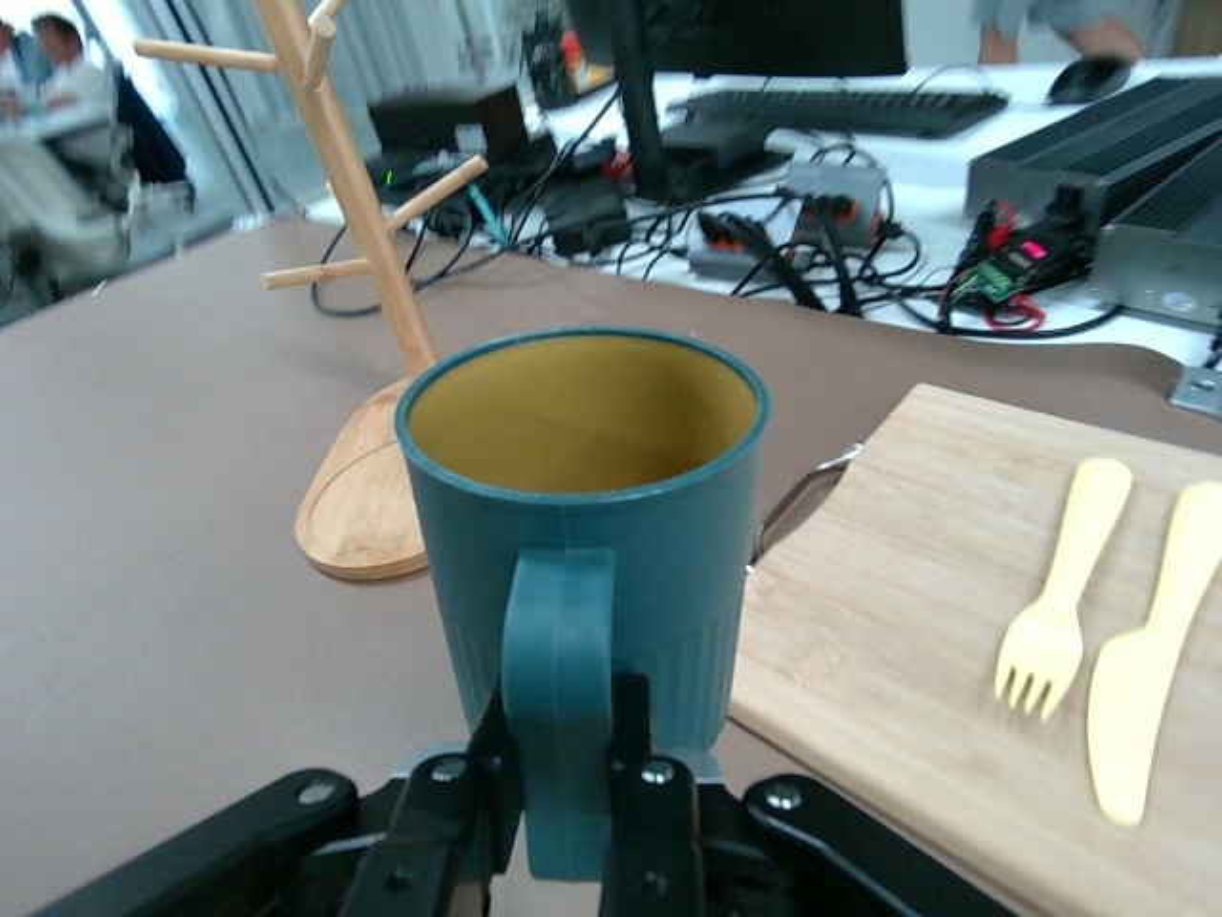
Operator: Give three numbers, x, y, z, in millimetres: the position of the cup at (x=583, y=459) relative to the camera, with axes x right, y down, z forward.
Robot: -9, -2, 205
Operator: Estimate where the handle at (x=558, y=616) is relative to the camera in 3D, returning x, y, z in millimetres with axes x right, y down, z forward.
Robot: -9, 24, 117
